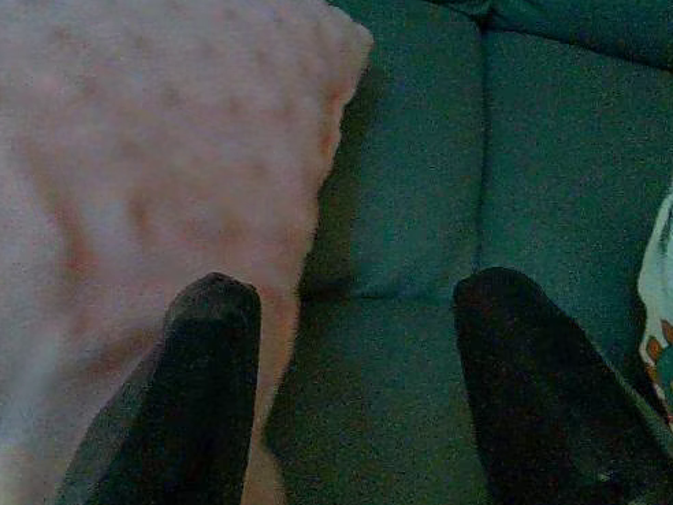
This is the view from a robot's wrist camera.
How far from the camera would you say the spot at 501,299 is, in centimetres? about 9 cm
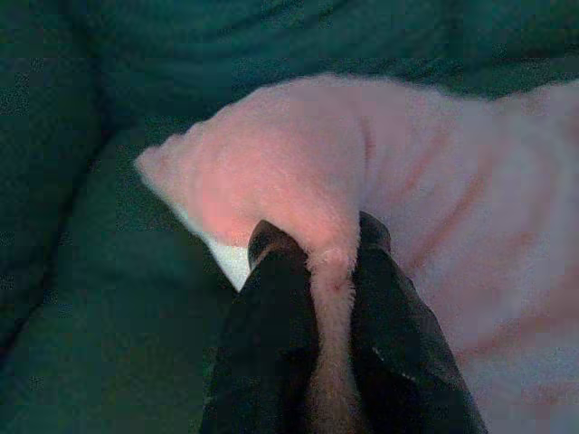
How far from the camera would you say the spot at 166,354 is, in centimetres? about 22 cm
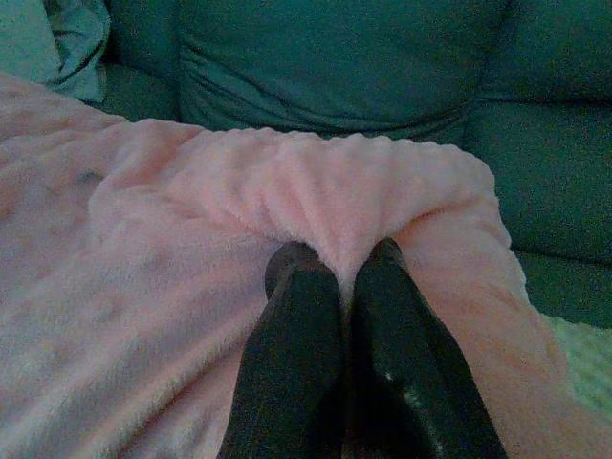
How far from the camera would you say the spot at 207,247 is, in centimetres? about 11 cm
